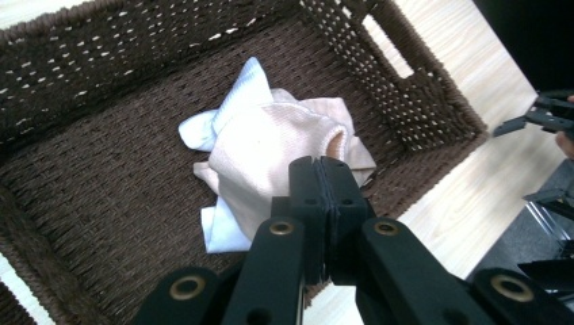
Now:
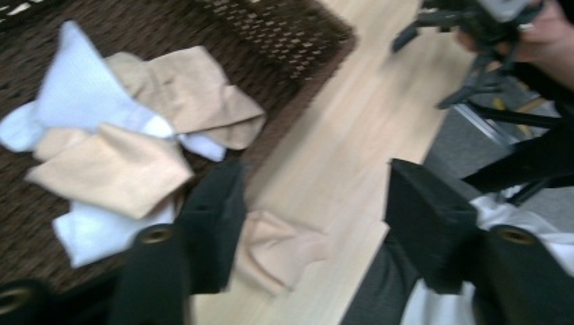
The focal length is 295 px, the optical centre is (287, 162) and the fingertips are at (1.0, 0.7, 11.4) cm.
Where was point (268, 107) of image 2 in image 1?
[377, 160]
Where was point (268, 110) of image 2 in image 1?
[377, 163]
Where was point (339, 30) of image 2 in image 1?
[474, 124]
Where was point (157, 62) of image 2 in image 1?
[306, 103]
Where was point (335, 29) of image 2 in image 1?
[470, 122]
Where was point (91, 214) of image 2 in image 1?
[230, 215]
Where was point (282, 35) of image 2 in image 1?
[412, 108]
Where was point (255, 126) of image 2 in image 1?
[365, 175]
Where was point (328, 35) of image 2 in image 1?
[462, 125]
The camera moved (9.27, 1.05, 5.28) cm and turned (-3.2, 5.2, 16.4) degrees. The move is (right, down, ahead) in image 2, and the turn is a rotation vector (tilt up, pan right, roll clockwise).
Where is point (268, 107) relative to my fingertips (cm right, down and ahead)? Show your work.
Match in image 1: (377, 160)
Lens distortion: small
Corrected for the turn = (377, 160) rotated by (3.2, -5.2, -16.4) degrees = (343, 123)
Shift in x = 343 - 268 = 75 px
Pixels from centre = 343 - 287 = 56 px
Depth = (focal length * move right - pixels from centre * move ahead) / shift = (295 * 9.27 - 56 * 5.28) / 75 = (2734.65 - 295.68) / 75 = 2438.97 / 75 = 32.5 cm
Right of the camera = (x - centre x) * depth / focal length = (268 - 287) * 32.5 / 295 = -2.1 cm
Down from the camera = (y - centre y) * depth / focal length = (107 - 162) * 32.5 / 295 = -6.1 cm
Offset = (right, down, depth) - fingertips = (-2.1, -6.1, 32.5) - (1.0, 0.7, 11.4) = (-3.1, -6.8, 21.1) cm
Between the fingers? no
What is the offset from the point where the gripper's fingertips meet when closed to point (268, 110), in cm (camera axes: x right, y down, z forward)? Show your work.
Match in image 1: (377, 163)
Lens distortion: small
Corrected for the turn = (377, 163) rotated by (3.2, -5.2, -16.4) degrees = (343, 126)
Shift in x = 343 - 268 = 75 px
Pixels from centre = 343 - 287 = 56 px
Depth = (focal length * move right - pixels from centre * move ahead) / shift = (295 * 9.27 - 56 * 5.28) / 75 = (2734.65 - 295.68) / 75 = 2438.97 / 75 = 32.5 cm
Right of the camera = (x - centre x) * depth / focal length = (268 - 287) * 32.5 / 295 = -2.1 cm
Down from the camera = (y - centre y) * depth / focal length = (110 - 162) * 32.5 / 295 = -5.7 cm
Offset = (right, down, depth) - fingertips = (-2.1, -5.7, 32.5) - (1.0, 0.7, 11.4) = (-3.1, -6.4, 21.1) cm
Between the fingers? no
